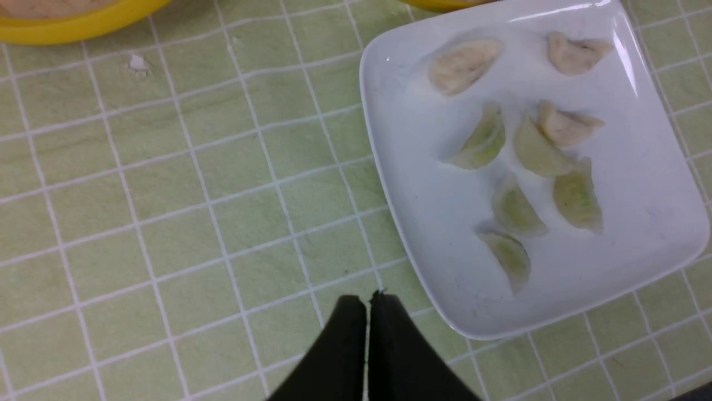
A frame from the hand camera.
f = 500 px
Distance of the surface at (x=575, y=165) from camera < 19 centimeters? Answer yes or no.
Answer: no
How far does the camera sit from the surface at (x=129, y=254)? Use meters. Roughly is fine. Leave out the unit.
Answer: 0.34
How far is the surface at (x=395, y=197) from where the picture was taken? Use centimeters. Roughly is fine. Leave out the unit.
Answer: 36
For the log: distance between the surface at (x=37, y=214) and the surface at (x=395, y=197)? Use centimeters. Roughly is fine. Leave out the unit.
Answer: 24
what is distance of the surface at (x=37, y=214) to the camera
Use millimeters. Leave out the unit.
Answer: 329
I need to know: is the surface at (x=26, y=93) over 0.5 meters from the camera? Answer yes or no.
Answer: no
